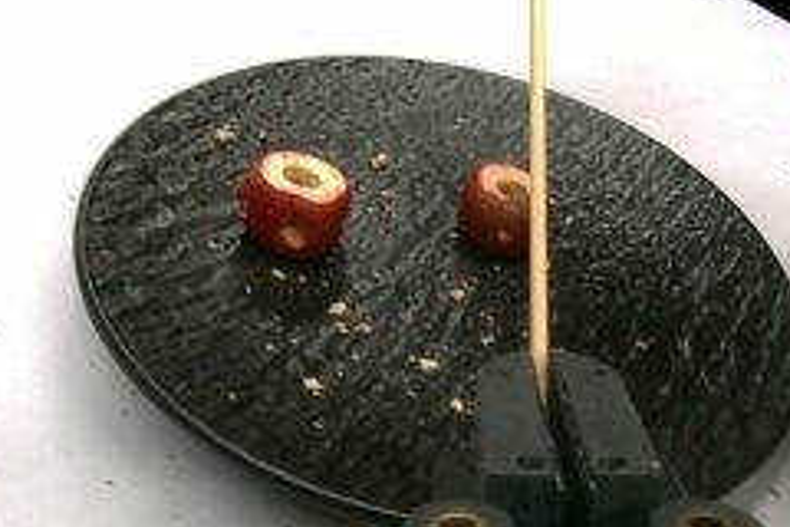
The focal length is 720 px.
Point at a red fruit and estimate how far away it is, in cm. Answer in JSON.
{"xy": [294, 192], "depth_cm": 19.1}
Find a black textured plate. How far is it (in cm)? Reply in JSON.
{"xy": [304, 360], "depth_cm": 17.5}
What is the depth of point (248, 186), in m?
0.19
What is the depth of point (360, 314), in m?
0.20
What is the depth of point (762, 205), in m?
0.31
